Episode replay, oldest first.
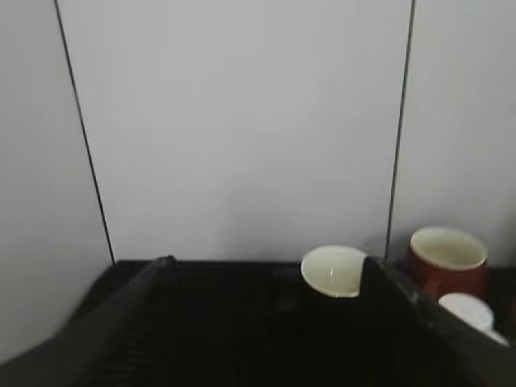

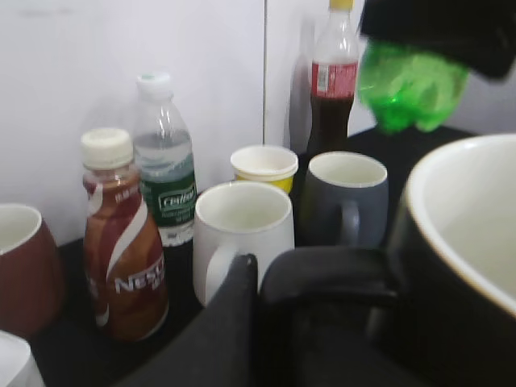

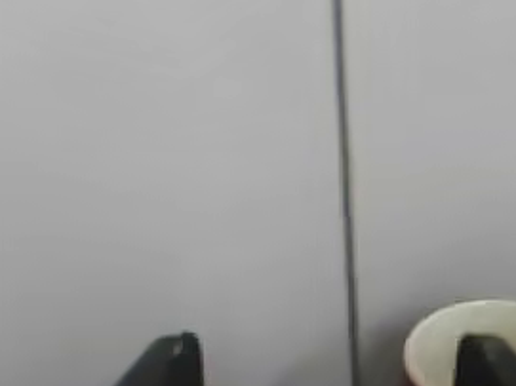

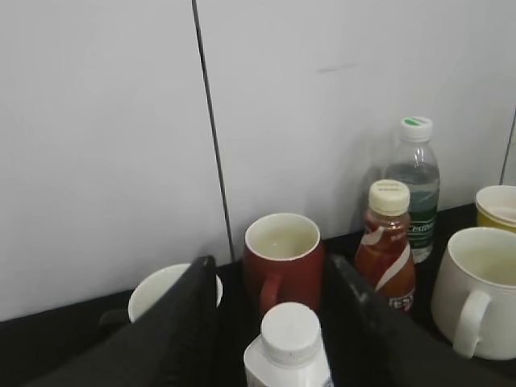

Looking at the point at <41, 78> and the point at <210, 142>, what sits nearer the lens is the point at <41, 78>.
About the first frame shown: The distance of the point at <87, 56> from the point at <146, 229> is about 0.232 metres.
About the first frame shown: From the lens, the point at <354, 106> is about 0.460 metres away.
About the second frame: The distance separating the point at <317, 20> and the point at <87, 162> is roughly 0.405 metres.
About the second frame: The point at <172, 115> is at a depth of 0.372 metres.
